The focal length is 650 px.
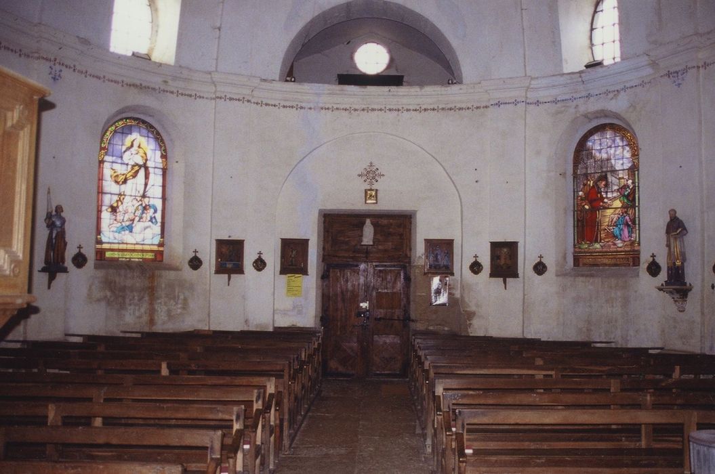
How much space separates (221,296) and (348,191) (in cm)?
341

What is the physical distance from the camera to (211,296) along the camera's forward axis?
42.9 feet

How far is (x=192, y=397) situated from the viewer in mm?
5430

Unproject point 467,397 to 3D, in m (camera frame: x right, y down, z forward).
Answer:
(0.92, 1.34, 5.42)

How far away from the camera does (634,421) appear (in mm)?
4668

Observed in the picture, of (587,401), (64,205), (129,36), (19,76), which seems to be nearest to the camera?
(19,76)

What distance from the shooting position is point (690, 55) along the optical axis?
10.9 m

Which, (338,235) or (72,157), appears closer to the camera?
(72,157)

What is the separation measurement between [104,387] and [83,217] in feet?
23.8

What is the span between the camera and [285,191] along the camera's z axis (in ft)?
45.1

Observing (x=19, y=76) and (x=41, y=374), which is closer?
(x=19, y=76)

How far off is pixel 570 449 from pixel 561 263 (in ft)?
26.8

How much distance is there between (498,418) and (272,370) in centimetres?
347

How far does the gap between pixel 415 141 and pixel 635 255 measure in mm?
4920

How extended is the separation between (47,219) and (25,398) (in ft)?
17.2

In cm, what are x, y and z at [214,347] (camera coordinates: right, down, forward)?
(-198, 153, 898)

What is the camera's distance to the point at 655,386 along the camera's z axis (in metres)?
6.25

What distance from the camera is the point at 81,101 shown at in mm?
11734

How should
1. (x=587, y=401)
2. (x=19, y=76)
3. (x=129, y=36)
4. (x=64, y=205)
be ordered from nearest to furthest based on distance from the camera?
1. (x=19, y=76)
2. (x=587, y=401)
3. (x=64, y=205)
4. (x=129, y=36)

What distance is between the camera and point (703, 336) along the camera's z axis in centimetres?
1045

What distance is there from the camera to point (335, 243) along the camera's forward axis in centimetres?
1385

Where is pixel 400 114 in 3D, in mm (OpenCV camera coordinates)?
(928, -2617, 13898)
